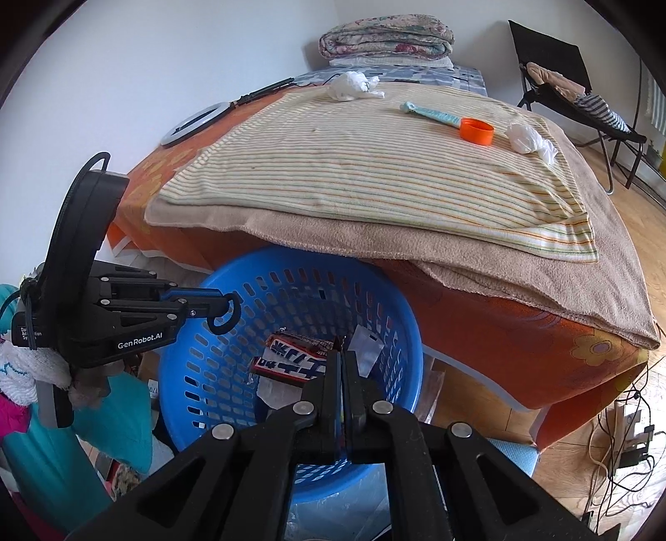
(1) What's the depth of the orange cap at <477, 131> in this frame?
Solution: 0.229 metres
(2) What's the depth of the candy wrapper at <291, 362> in this frame?
Solution: 0.148 metres
(3) What's the depth of the teal tube at <433, 113> in this frame?
Solution: 0.282 metres
(4) What's the depth of the white crumpled wad at <352, 85> in this frame?
Solution: 0.331 metres
(5) What's the depth of point <392, 412> in this frame?
Solution: 0.076 metres
(6) What's the depth of the striped blanket at <375, 167> in this frame?
Solution: 0.231 metres
(7) Say whether the bed at <479, 316> is located less than 0.49 metres from the camera that shot this. True or false?
Solution: true
